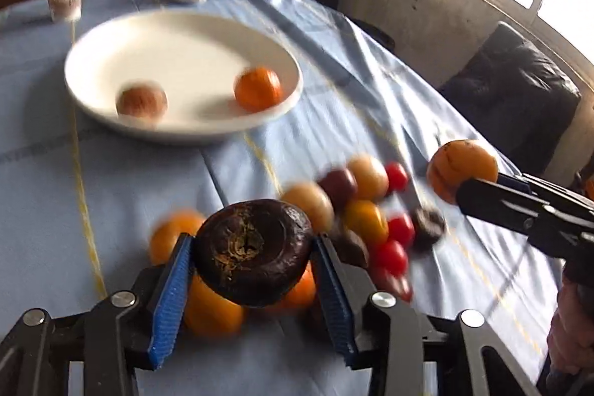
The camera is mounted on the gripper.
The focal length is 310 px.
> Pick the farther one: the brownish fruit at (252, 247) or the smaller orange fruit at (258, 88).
smaller orange fruit
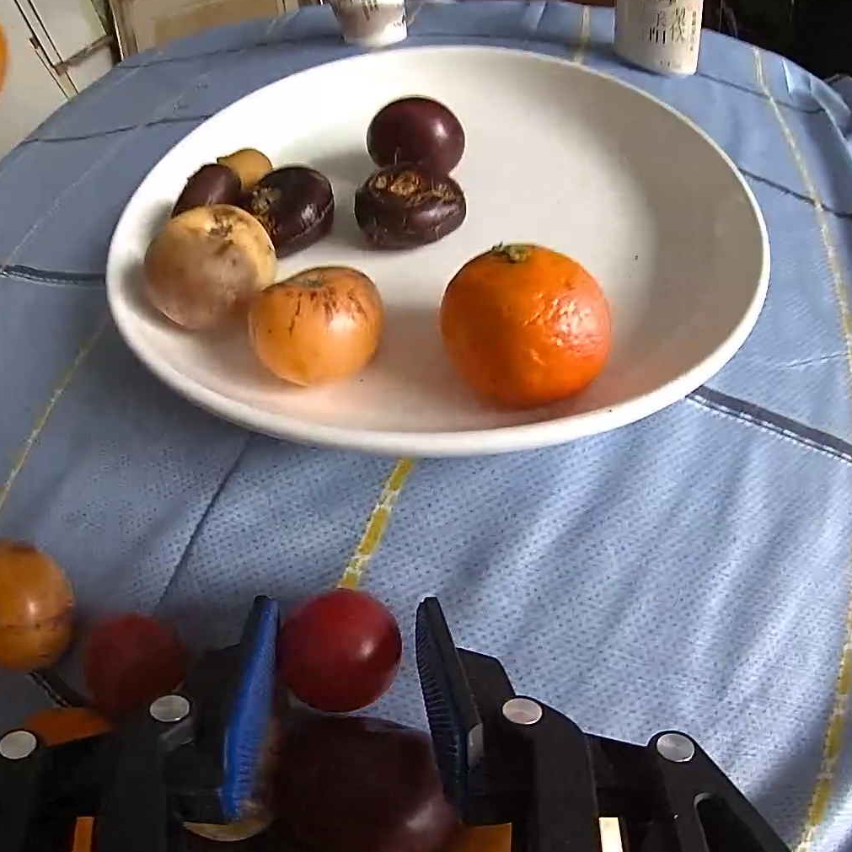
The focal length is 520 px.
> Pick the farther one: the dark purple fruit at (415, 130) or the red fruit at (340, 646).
dark purple fruit
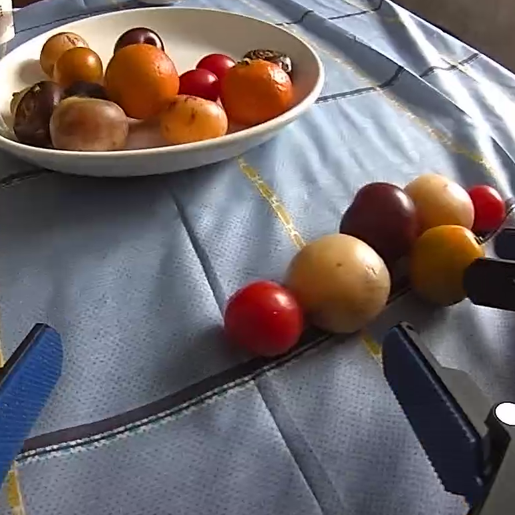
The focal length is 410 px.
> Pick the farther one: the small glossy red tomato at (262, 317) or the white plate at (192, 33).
white plate
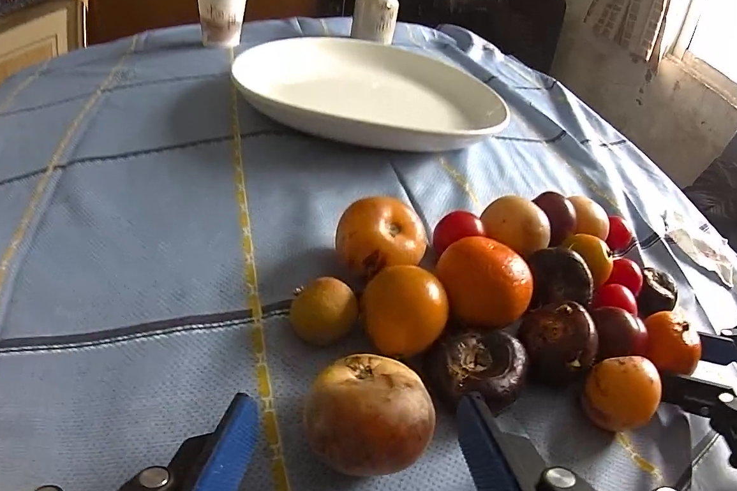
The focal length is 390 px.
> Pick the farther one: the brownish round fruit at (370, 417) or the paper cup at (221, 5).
paper cup
